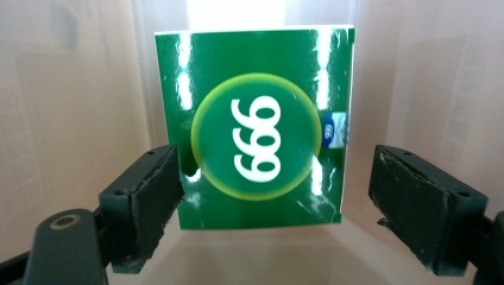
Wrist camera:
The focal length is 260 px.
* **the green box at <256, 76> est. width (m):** 0.070
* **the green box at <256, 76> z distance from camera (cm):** 9.9
